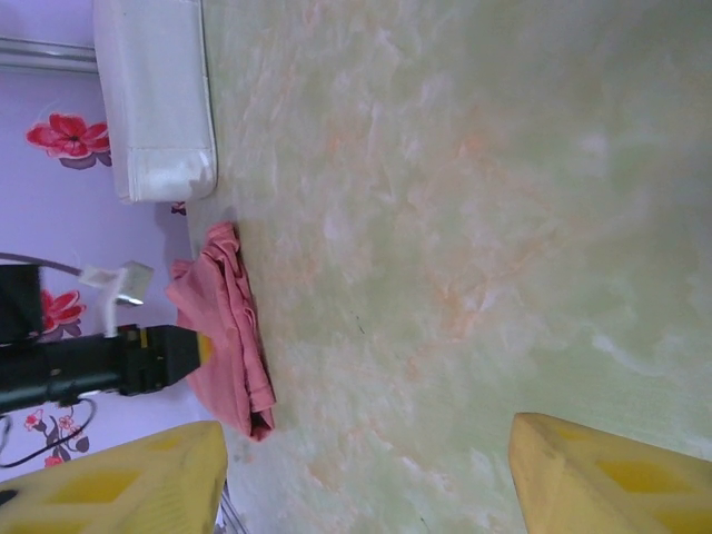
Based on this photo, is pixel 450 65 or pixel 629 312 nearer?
pixel 629 312

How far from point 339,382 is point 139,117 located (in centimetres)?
34.8

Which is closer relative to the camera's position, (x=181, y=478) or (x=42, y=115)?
(x=181, y=478)

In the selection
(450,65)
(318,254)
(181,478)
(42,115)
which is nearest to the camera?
(181,478)

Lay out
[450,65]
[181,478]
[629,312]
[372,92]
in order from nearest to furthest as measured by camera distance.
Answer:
[181,478] < [629,312] < [450,65] < [372,92]

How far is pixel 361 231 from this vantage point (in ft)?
0.82

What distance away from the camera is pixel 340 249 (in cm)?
27.5

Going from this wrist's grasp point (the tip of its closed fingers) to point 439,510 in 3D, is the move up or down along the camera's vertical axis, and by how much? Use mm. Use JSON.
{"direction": "down", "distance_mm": 89}

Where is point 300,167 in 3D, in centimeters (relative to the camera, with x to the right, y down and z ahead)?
(-4.1, -7.1, 30.7)

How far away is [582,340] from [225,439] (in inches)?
25.13

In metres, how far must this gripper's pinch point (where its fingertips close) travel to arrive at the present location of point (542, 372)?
0.09

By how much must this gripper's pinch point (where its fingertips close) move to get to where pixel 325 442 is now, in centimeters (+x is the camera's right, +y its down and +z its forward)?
(-2.8, 10.0, 24.4)

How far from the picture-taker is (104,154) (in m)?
0.69

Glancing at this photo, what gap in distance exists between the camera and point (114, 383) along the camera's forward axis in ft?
1.31

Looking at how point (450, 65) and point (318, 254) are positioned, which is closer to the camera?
point (450, 65)

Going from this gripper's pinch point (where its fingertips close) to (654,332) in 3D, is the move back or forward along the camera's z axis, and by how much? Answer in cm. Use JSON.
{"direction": "forward", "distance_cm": 3.1}

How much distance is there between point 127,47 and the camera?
43.4 centimetres

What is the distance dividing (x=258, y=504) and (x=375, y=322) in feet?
1.38

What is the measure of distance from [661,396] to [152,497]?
133 mm

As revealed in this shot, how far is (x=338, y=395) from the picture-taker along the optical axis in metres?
0.30

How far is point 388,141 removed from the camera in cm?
21.8

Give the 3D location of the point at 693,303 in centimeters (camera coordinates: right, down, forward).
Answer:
(8.9, 0.9, 11.4)

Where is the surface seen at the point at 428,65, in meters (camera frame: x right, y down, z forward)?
(0.030, -0.088, 0.186)

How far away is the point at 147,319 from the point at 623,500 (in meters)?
0.77

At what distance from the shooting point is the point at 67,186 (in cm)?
66.9

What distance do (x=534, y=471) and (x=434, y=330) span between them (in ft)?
0.41

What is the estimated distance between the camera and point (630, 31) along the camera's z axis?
11.8 centimetres
